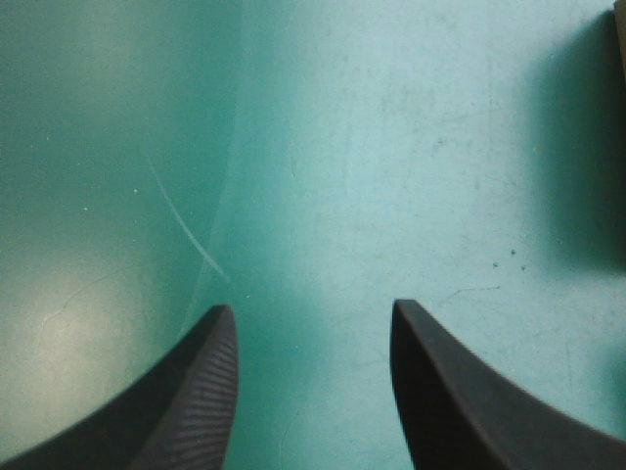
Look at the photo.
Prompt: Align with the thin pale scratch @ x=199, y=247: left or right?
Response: left

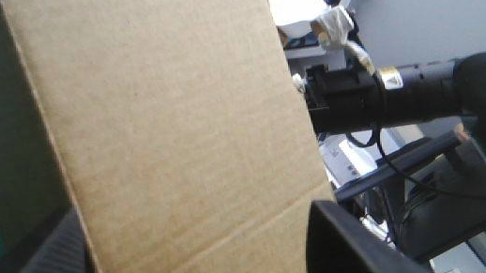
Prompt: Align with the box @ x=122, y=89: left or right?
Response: left

